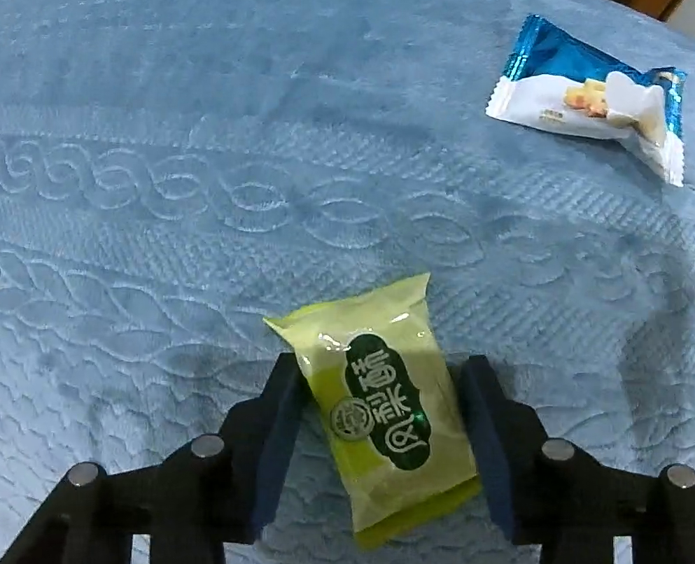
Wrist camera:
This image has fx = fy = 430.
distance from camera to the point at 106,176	0.116m
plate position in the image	no plate visible
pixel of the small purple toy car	not in this picture
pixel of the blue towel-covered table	170,204
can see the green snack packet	yes
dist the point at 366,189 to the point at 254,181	0.031m
